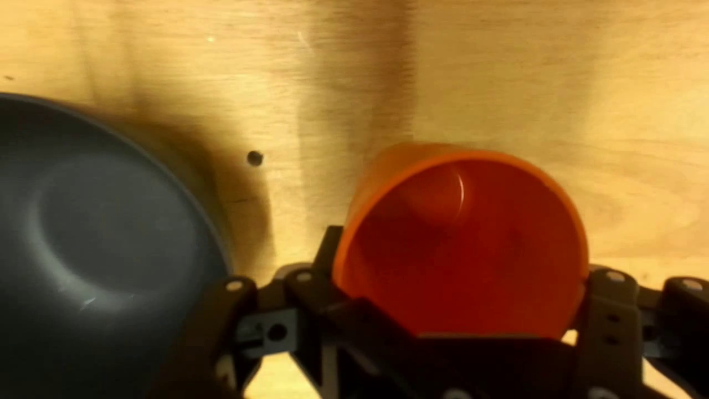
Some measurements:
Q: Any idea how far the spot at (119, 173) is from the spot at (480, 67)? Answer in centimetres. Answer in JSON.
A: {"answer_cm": 20.9}
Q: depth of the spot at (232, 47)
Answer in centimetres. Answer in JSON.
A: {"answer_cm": 21.1}
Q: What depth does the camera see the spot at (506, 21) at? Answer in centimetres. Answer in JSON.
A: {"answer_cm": 20.6}
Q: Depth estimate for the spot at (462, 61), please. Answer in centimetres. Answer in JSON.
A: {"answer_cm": 21.3}
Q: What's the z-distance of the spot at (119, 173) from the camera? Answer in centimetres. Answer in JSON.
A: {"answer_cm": 23.3}
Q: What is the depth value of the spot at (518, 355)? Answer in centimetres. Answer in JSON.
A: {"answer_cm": 9.0}
